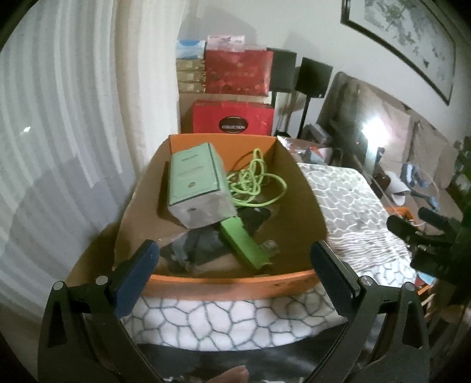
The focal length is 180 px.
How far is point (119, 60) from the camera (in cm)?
24.2
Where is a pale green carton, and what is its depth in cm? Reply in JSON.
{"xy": [197, 180], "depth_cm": 26.4}
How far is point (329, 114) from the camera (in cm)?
107.2
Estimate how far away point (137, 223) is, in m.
0.223
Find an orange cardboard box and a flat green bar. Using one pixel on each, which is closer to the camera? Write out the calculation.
Orange cardboard box: pixel (224, 287), depth ≈ 16.4 cm
Flat green bar: pixel (244, 244), depth ≈ 26.0 cm
Comparison: 16.4 < 26.0
Closer: orange cardboard box
